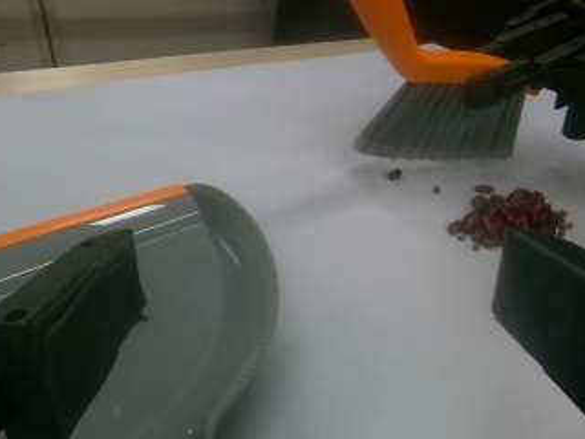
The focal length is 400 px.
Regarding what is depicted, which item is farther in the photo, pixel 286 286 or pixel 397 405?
pixel 286 286

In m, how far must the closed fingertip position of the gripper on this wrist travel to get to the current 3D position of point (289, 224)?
0.127

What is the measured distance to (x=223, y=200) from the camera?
21.4 cm

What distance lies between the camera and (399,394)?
0.168m

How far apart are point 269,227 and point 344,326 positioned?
75 mm

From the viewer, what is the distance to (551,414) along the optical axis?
17.3 cm

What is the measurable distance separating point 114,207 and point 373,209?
0.161m

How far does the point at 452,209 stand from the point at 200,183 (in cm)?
17.4

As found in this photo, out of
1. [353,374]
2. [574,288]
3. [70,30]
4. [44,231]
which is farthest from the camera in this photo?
[70,30]

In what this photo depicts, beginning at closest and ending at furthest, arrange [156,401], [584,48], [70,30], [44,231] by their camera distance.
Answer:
1. [156,401]
2. [44,231]
3. [584,48]
4. [70,30]

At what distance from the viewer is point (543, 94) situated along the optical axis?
53.2 cm

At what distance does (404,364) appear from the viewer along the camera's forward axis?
180mm

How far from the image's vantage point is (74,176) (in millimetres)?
240

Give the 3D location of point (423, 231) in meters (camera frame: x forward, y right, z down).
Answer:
(0.257, 0.083, 0.008)

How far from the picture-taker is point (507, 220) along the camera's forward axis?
268 mm

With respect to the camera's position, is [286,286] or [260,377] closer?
[260,377]

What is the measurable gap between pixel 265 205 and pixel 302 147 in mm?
84

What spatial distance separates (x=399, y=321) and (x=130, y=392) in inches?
4.95

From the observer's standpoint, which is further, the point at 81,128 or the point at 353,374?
the point at 81,128

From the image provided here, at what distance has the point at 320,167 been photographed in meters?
0.296

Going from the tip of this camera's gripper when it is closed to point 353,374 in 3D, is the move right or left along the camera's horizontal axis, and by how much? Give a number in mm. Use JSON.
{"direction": "right", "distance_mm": 21}

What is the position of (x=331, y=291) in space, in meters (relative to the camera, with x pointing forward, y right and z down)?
(0.205, 0.020, 0.037)

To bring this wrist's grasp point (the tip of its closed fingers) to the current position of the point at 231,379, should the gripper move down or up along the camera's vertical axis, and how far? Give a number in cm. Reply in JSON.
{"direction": "down", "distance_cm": 5.7}

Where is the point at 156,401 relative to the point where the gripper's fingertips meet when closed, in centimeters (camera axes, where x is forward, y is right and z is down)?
(3.2, -5.6, 6.1)

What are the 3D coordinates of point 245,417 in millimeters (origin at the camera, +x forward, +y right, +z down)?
(149, -18, 75)

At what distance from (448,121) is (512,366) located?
0.573 ft

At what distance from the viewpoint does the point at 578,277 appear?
7.2 centimetres
